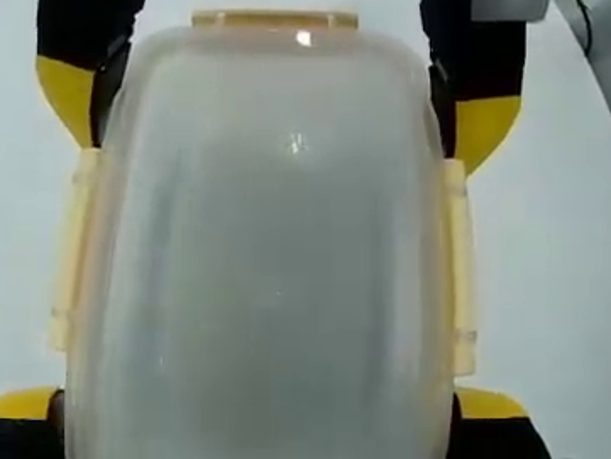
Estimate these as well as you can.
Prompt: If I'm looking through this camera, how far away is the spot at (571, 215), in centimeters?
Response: about 18.1 centimeters

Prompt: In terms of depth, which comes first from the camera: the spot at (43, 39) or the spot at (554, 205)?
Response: the spot at (43, 39)

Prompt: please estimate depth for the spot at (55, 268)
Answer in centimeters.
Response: about 15.4 centimeters

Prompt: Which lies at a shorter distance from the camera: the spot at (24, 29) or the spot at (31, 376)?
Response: the spot at (31, 376)

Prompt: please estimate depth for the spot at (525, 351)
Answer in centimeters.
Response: about 15.7 centimeters

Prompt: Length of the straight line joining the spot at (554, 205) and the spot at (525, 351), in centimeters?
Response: about 8.9 centimeters

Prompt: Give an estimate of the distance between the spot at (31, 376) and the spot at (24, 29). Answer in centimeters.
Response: about 28.0 centimeters

